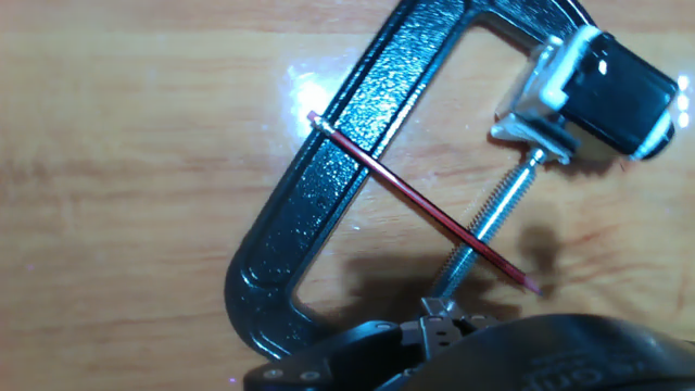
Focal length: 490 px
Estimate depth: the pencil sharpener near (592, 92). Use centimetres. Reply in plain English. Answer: The distance between the lens and the pencil sharpener near (592, 92) is 23.9 cm.
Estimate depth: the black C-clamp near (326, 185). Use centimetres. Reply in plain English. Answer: The distance between the lens and the black C-clamp near (326, 185) is 31.4 cm.
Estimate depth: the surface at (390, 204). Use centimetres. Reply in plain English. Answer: The distance between the lens and the surface at (390, 204) is 32.6 cm.
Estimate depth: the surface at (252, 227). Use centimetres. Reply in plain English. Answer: The distance between the lens and the surface at (252, 227) is 31.7 cm.
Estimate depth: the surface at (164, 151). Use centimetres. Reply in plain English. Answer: The distance between the lens and the surface at (164, 151) is 32.2 cm.
